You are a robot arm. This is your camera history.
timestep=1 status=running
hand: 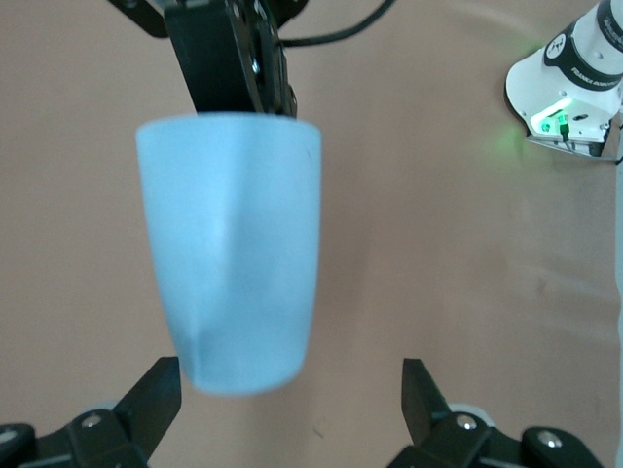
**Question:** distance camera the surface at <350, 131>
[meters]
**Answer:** Close to 0.647 metres.

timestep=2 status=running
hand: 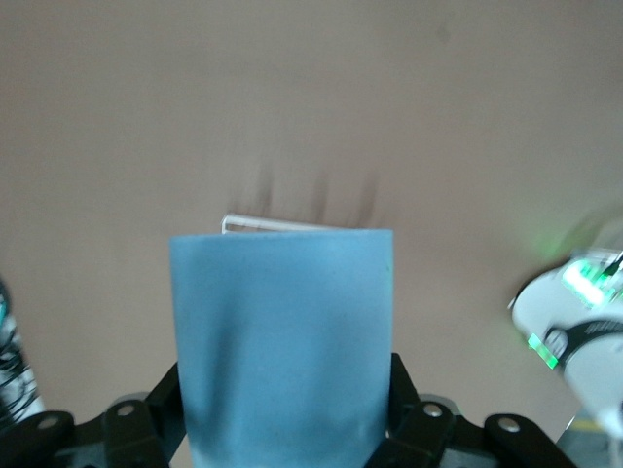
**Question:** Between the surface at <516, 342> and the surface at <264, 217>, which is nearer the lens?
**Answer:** Going with the surface at <264, 217>.

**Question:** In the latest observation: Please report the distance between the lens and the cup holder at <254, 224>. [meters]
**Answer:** It's roughly 0.606 metres from the lens.

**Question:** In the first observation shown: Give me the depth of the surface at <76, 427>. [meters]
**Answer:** The surface at <76, 427> sits about 0.102 metres away.

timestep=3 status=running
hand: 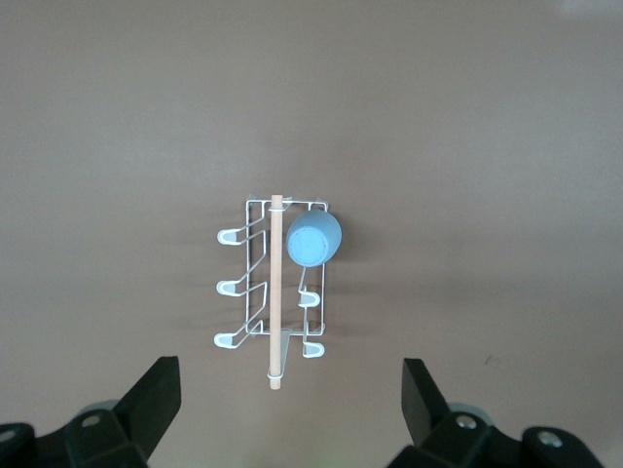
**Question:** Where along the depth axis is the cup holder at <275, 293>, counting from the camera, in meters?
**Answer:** I'd say 0.470 metres.

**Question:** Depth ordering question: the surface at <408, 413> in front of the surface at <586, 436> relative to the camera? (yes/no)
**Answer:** Yes

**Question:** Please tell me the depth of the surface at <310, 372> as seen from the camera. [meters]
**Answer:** I'd say 0.669 metres.

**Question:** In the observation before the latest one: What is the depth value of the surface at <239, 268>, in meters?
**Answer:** Somewhere near 0.098 metres.

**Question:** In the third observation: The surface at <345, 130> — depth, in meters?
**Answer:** Depth: 0.612 metres.

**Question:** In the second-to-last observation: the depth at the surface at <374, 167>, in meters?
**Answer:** It's about 0.564 metres away.

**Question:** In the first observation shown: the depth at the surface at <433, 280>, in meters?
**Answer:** 0.624 metres or so.

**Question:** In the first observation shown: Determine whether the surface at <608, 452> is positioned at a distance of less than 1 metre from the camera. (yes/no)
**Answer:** Yes

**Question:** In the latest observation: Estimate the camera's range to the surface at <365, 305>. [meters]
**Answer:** About 0.652 metres from the camera.

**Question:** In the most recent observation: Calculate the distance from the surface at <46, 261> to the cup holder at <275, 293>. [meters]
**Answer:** Roughly 0.452 metres in a straight line.

